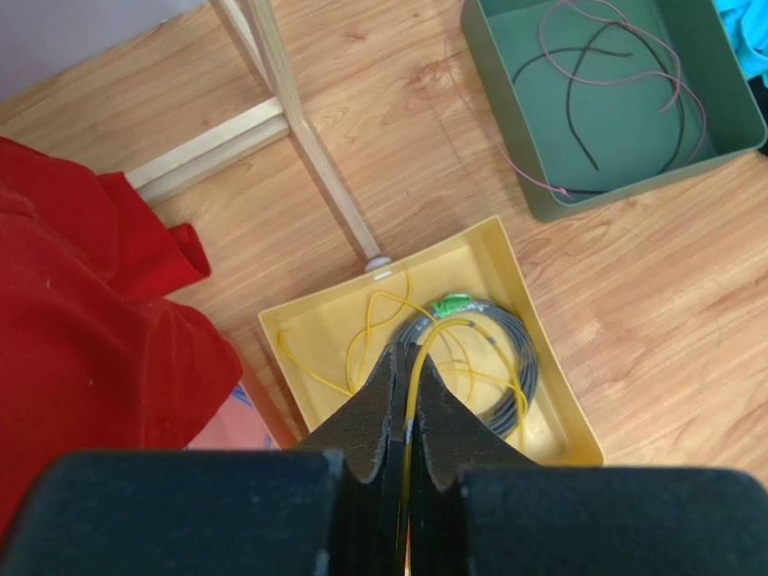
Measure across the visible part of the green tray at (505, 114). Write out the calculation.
Physical size ≈ 19.2 cm
Opposite edges: (496, 119), (726, 35)
Size in pixels = √((726 - 496)² + (119 - 35)²) = 245 px
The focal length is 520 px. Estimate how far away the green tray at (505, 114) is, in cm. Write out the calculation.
Depth = focal length × physical size / size in pixels = 520 × 19.2 / 245 = 40.8 cm
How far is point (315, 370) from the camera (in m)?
0.411
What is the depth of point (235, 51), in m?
0.442
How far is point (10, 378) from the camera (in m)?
0.125
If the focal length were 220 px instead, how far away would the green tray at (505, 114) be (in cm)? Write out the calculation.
Depth = focal length × physical size / size in pixels = 220 × 19.2 / 245 = 17.2 cm
